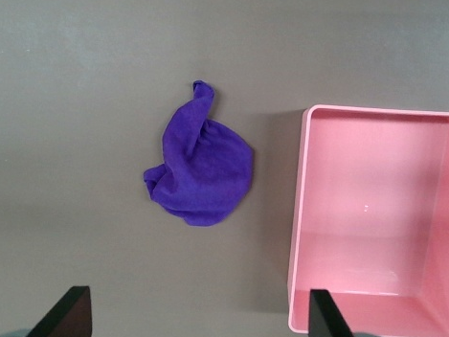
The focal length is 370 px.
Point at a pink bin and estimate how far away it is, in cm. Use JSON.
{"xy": [394, 181], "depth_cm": 57.7}
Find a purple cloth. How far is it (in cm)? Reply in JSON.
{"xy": [203, 179], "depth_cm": 55.8}
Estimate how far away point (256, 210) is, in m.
0.60
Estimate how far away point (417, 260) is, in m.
0.60
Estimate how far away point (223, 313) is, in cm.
63.8
